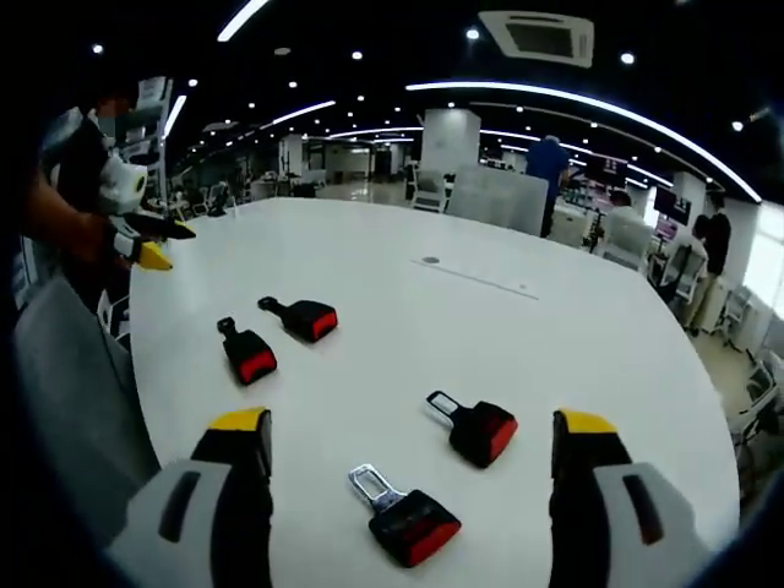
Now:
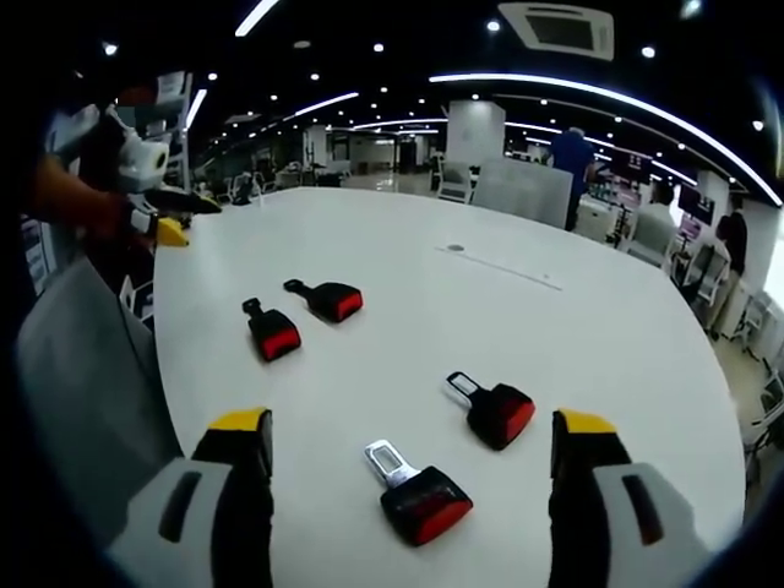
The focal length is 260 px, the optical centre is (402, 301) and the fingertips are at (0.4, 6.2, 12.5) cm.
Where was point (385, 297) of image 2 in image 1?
[361, 313]
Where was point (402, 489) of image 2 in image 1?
[389, 513]
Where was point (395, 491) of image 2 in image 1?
[382, 516]
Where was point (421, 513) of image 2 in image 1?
[410, 536]
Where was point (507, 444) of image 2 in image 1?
[491, 462]
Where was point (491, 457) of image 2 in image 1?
[476, 476]
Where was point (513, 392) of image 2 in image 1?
[495, 410]
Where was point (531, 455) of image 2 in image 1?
[515, 471]
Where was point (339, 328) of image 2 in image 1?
[315, 348]
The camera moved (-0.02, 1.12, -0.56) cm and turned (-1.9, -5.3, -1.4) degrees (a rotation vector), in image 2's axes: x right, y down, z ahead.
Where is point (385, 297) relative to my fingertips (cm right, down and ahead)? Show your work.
In image 1: (361, 313)
Lens distortion: small
With the camera's turn undone = (361, 313) rotated by (1.9, 5.3, 1.4) degrees = (385, 304)
Shift in y = 304 - 297 = 7 px, too small to triangulate
Estimated depth ≈ 38.5 cm
Right of the camera = (x - centre x) * depth / focal length = (385 - 402) * 38.5 / 260 = -2.5 cm
Down from the camera = (y - centre y) * depth / focal length = (297 - 301) * 38.5 / 260 = -0.6 cm
From the fingertips = (right, down, depth) - fingertips = (-2.5, -0.6, 38.5) - (0.4, 6.2, 12.5) = (-2.9, -6.8, 26.0) cm
Between the fingers? no
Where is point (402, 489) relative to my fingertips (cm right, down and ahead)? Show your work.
In image 1: (389, 513)
Lens distortion: too large to triangulate
Estimated depth ≈ 13.6 cm
Right of the camera ≈ 0.0 cm
Down from the camera ≈ 12.2 cm
From the fingertips = (right, down, depth) - fingertips = (0.0, 12.2, 13.6) - (0.4, 6.2, 12.5) = (-0.4, 6.0, 1.1) cm
Between the fingers? no
